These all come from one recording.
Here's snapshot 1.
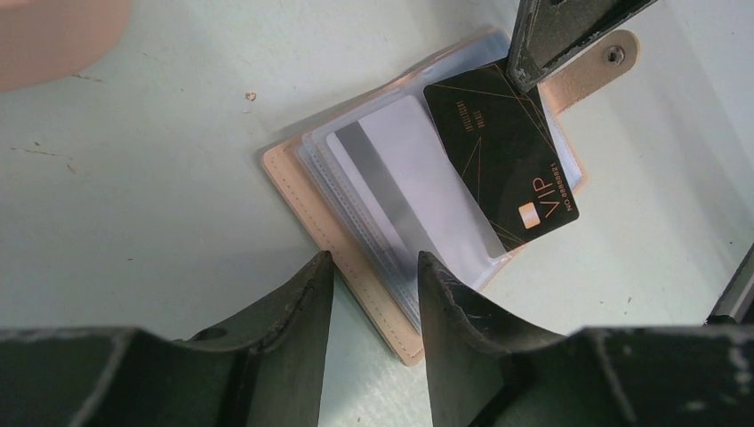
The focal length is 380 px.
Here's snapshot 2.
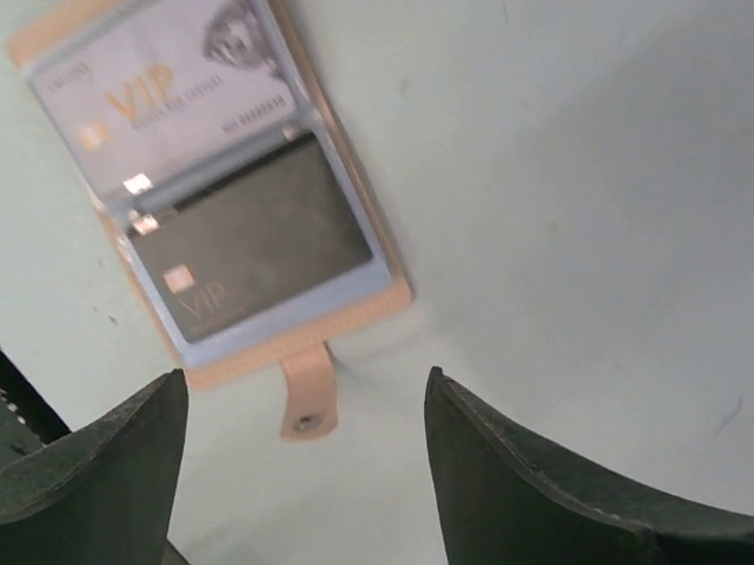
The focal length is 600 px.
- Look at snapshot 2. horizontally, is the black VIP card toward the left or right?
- left
